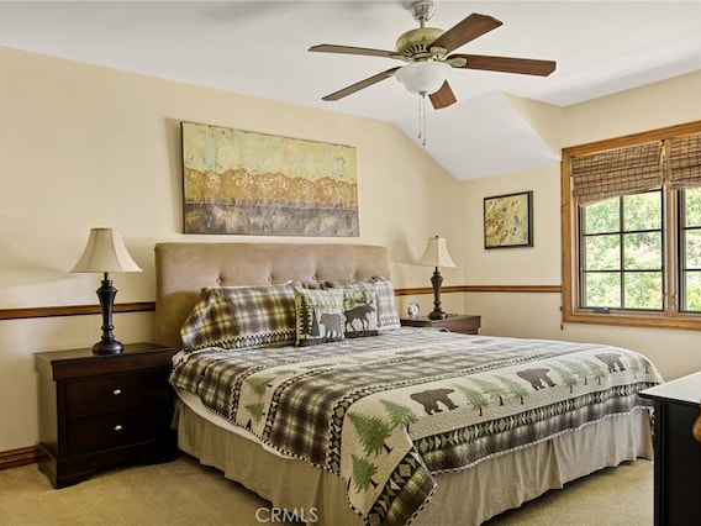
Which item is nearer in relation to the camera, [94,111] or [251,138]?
[94,111]

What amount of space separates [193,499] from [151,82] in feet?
8.91

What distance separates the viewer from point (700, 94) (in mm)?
3937

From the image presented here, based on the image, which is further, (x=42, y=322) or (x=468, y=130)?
(x=468, y=130)

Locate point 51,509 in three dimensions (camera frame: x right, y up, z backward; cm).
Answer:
(-145, -119, -261)

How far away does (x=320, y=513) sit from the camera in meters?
2.23

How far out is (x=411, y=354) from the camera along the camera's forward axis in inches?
120

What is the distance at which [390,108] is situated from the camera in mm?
4681

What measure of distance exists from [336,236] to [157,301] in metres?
1.64

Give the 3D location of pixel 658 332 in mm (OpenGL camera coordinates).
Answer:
(2293, -520, -4169)

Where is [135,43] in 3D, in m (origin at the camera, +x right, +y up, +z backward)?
(-1.28, 1.31, -3.23)

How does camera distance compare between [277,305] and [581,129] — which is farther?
[581,129]

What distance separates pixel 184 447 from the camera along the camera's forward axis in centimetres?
324

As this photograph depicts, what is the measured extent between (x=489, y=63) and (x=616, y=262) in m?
2.51

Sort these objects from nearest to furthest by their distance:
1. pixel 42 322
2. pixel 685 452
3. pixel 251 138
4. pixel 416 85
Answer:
pixel 685 452 < pixel 416 85 < pixel 42 322 < pixel 251 138

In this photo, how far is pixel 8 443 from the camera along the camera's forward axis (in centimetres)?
319

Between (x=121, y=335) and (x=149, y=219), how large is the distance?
81cm

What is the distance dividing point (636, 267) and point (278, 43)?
319cm

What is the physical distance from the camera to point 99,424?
304cm

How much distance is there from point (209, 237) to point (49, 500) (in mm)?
1937

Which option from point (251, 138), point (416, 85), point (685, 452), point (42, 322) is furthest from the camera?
point (251, 138)

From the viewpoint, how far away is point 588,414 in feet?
9.00

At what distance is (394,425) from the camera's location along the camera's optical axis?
1983 mm
